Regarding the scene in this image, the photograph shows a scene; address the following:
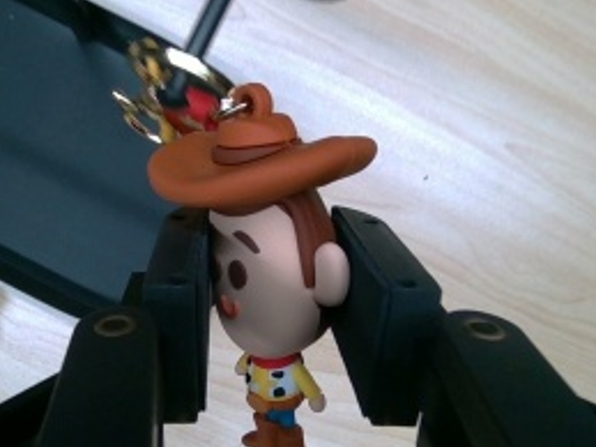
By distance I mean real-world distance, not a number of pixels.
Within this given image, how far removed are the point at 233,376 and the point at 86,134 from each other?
16.7 centimetres

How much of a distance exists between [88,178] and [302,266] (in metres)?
0.23

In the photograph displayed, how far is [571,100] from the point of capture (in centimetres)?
32.4

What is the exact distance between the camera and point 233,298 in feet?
0.32

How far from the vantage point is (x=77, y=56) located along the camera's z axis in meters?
0.28

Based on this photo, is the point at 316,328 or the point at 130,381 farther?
the point at 316,328

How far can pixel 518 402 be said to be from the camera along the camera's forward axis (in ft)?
0.20

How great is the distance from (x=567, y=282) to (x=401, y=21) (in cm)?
18.4

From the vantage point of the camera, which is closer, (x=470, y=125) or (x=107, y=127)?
(x=107, y=127)

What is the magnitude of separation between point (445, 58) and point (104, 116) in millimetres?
205

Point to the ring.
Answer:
(187,67)

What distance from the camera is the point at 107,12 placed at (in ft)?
0.85

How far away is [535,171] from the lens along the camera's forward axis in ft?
1.05

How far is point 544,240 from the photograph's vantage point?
1.050 ft

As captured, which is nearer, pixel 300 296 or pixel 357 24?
pixel 300 296

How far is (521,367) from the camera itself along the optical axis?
0.07 metres

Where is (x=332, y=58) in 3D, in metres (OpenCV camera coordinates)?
(0.019, -0.098, 0.304)

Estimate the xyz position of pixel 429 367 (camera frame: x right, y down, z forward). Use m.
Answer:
(0.020, 0.022, 0.080)
